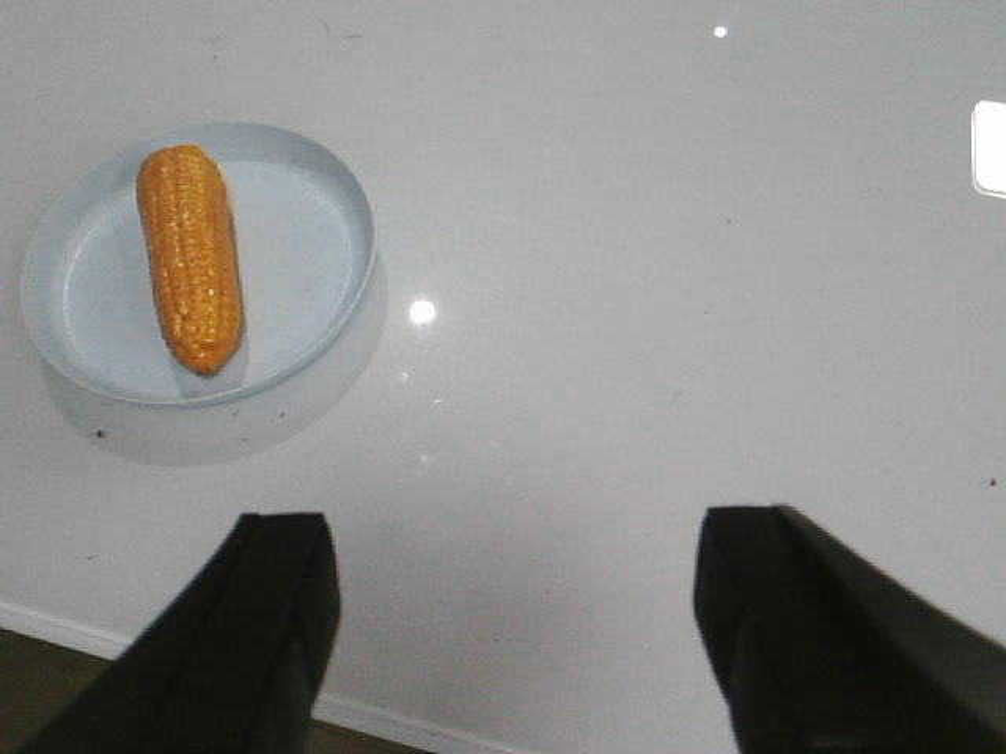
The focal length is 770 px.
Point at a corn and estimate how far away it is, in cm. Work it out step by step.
Location: (183, 204)
Edges: (150, 267), (235, 253)
Size in pixels = √((235 - 150)² + (267 - 253)²) = 86 px
Real size ≈ 4.2 cm
Depth = focal length × real size / size in pixels = 770 × 4.2 / 86 = 37.6 cm
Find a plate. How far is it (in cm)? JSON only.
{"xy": [299, 203], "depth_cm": 45.6}
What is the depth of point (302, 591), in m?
0.10
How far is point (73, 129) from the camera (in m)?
0.49
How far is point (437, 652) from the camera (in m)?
0.34
